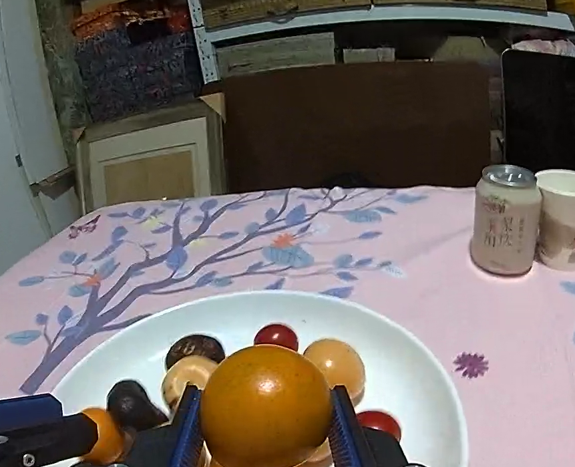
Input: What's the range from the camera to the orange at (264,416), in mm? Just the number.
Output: 96
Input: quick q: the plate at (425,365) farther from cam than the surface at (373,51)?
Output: No
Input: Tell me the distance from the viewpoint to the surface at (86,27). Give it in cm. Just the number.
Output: 139.9
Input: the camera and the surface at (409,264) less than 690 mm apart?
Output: Yes
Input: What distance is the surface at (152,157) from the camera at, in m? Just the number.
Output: 1.361
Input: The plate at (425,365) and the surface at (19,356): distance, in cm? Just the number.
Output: 35.9
